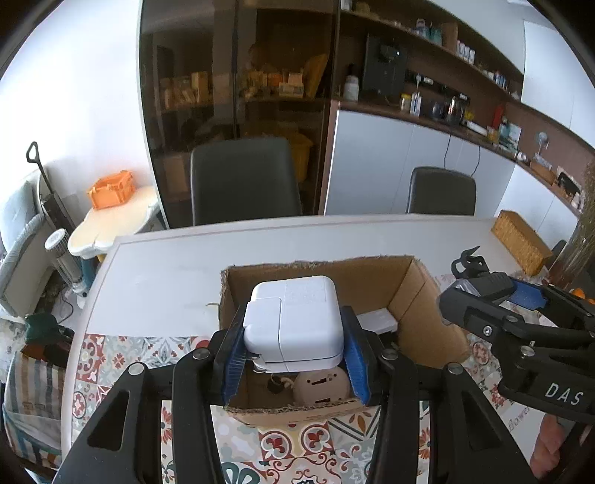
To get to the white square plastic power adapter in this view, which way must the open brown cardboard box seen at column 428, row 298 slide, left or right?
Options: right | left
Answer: left
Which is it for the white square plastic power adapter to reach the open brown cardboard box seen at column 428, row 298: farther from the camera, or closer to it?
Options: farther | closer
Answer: farther
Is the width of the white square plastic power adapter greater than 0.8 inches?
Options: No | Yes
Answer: Yes
